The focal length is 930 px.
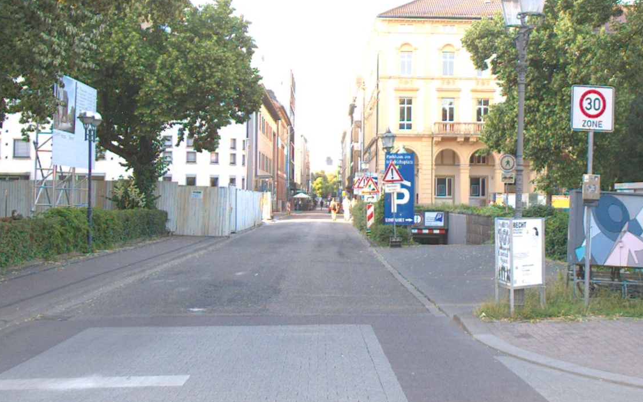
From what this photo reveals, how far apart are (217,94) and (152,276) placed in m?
13.6

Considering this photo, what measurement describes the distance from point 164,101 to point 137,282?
47.7ft

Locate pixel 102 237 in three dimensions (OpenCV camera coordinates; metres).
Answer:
(-6.48, 1.03, 27.84)

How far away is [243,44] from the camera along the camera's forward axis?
128 ft

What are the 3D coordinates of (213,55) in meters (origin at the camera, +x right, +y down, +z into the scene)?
(-3.99, -5.09, 34.18)

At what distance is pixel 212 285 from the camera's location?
18492 millimetres

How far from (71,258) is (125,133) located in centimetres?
1575

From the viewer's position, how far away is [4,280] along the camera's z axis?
18.0m

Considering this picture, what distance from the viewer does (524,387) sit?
8003 millimetres

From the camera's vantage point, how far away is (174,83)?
113 feet

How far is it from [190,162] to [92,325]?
6441 cm

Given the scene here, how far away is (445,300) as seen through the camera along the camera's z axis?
1531 centimetres

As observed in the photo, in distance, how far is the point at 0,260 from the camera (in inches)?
766

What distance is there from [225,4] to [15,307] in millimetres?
23723

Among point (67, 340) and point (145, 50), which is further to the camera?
point (145, 50)

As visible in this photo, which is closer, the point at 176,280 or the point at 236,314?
the point at 236,314

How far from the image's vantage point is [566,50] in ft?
149

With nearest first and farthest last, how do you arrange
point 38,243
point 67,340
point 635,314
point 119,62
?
1. point 67,340
2. point 635,314
3. point 38,243
4. point 119,62

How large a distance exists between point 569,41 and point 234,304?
108 ft

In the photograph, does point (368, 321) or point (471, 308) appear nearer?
point (368, 321)

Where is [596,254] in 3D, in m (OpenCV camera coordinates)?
(3.94, 0.73, 13.22)

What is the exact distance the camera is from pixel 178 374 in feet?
28.2

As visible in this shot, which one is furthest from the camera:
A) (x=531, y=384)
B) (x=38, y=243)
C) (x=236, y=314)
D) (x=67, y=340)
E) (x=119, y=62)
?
(x=119, y=62)
